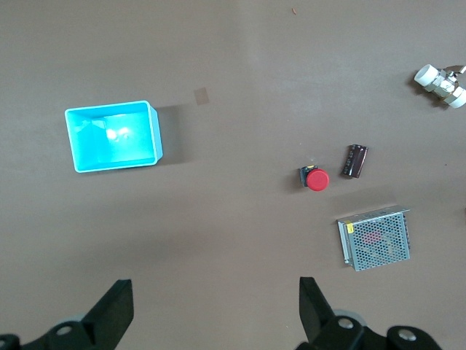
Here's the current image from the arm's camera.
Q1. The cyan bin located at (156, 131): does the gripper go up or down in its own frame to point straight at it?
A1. Up.

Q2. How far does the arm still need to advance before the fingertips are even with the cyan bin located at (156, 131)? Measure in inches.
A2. 14.1 inches.

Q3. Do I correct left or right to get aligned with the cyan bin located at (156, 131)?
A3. Left.

